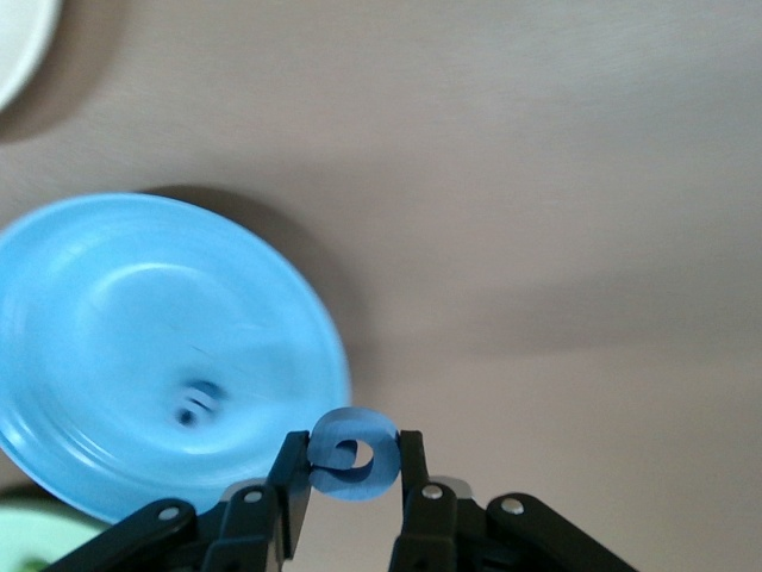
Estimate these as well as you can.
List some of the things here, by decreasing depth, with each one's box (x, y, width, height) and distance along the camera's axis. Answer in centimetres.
light green plate: [0, 499, 106, 73], 29.1 cm
blue plate: [0, 193, 349, 329], 25.4 cm

